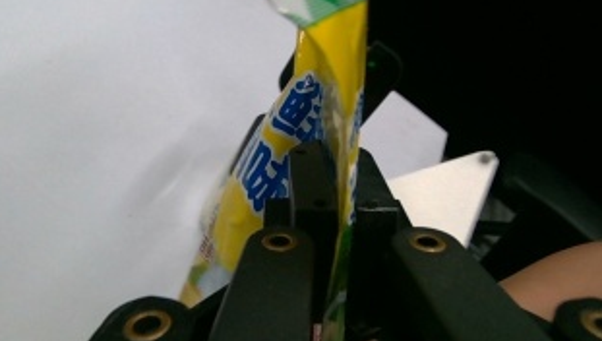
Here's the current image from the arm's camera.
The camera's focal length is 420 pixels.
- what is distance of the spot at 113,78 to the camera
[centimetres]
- Roughly 36.5cm.
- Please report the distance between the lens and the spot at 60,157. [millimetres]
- It's 299mm away.
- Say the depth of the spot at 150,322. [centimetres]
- Its depth is about 6.0cm.
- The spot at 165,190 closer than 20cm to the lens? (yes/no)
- No
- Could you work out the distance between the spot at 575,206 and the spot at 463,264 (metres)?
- About 0.524m apart.
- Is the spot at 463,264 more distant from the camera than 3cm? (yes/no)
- Yes
